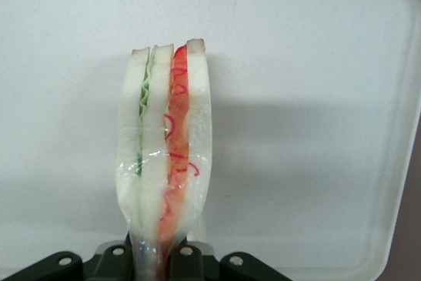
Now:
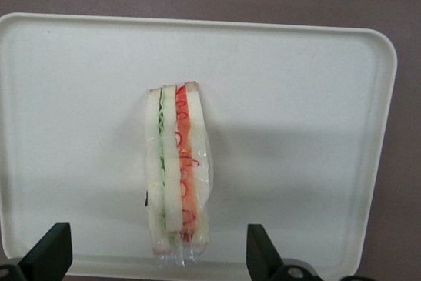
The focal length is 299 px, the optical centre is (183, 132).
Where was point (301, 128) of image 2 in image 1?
[317, 104]
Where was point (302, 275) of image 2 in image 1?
on the gripper
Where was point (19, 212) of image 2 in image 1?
out of view
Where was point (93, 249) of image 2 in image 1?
hidden
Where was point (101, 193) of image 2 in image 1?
[75, 195]
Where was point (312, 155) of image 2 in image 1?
[330, 137]
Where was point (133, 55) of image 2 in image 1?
[102, 18]
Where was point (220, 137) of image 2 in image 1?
[218, 120]
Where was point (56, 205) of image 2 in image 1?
[21, 212]
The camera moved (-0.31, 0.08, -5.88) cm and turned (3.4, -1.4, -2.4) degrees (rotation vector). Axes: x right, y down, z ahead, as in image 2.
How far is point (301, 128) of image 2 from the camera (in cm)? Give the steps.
Same point in image 1: (317, 104)
Lens distortion: small
Corrected for the turn = (317, 104) rotated by (-3.4, 1.4, 2.4) degrees = (326, 127)
Shift in x = 326 - 301 = 25 px
Pixels from centre = 326 - 183 = 143 px
Depth = (focal length × move right - pixels from centre × move ahead) / shift = (299 × (-0.31) - 143 × (-5.88)) / 25 = (-92.69 - (-840.84)) / 25 = 748.15 / 25 = 29.9 cm
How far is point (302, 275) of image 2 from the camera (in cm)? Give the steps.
Same point in image 1: it moves with the camera, so can't triangulate
Estimated depth ≈ 10.1 cm
